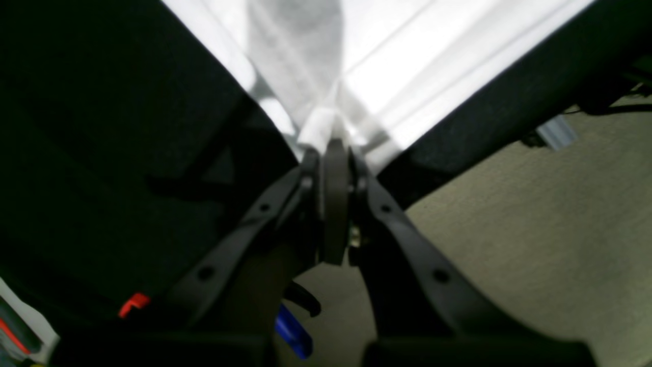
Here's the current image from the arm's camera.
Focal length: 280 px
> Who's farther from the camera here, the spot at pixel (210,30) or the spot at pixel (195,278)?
the spot at pixel (210,30)
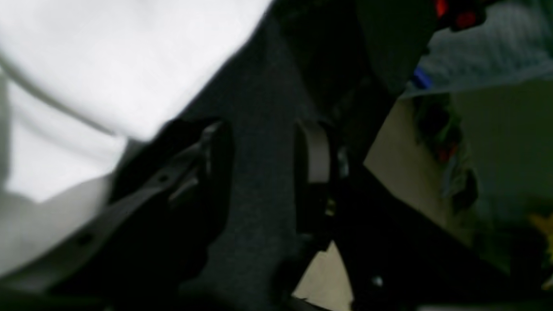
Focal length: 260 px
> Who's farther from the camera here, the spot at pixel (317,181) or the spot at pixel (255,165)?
the spot at pixel (255,165)
